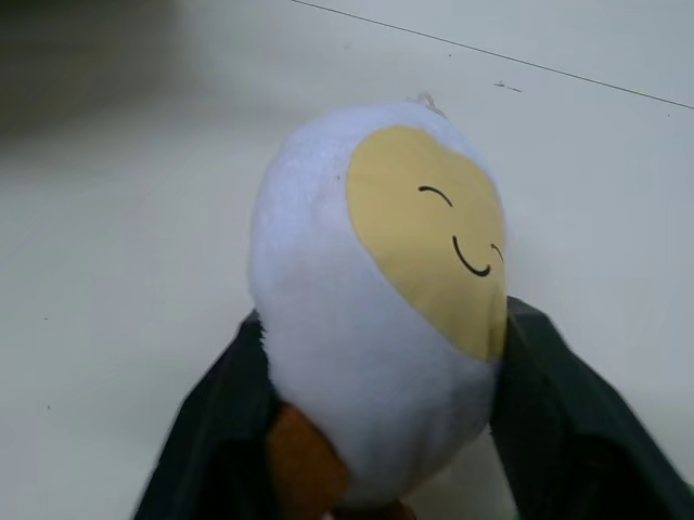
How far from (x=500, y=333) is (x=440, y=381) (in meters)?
0.02

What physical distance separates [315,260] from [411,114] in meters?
0.05

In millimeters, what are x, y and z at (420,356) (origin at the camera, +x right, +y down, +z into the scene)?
(12, 15, 65)

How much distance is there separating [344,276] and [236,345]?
2.2 cm

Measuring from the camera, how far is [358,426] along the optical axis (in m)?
0.06

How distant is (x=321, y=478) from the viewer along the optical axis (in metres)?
0.06

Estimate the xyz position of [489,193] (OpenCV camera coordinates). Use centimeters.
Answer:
(3.3, -1.5, 9.4)

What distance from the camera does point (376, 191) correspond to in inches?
2.84

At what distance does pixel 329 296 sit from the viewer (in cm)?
6.4

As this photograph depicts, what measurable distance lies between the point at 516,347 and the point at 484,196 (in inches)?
1.35

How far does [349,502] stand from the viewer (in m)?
0.07

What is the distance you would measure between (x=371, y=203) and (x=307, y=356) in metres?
0.03

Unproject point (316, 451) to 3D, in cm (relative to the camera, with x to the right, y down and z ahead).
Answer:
(-0.3, 2.8, 6.2)

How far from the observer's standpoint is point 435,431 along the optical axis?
68mm

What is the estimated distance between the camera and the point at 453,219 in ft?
0.26

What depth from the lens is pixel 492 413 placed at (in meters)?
0.08

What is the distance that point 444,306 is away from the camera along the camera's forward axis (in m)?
0.07
